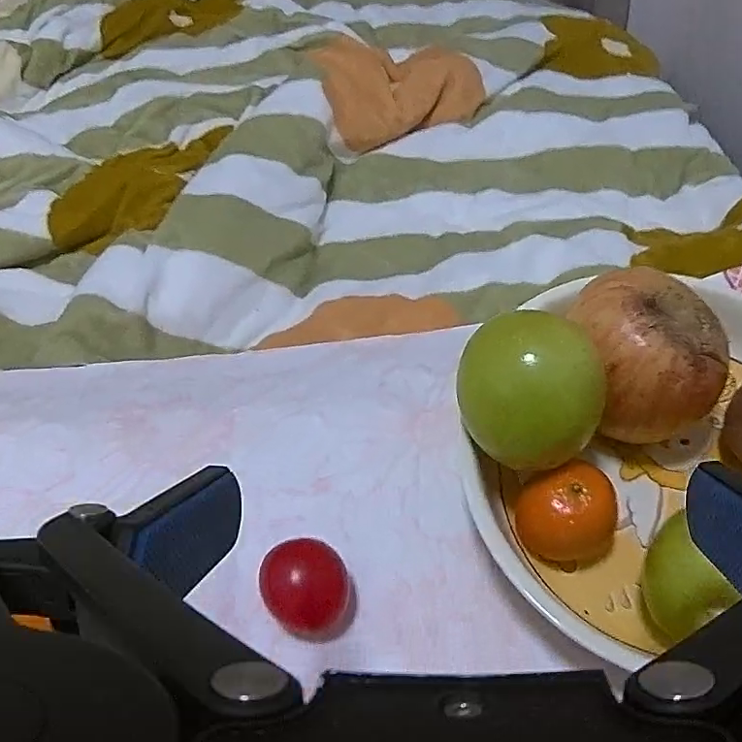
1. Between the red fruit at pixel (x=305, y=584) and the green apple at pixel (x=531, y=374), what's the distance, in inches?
4.1 inches
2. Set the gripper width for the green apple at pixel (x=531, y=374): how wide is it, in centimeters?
5.0 centimeters
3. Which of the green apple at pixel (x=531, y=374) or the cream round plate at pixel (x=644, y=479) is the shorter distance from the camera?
the green apple
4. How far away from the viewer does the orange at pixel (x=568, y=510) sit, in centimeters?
24.5 centimeters
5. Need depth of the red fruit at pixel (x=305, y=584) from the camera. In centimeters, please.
22.4 centimeters
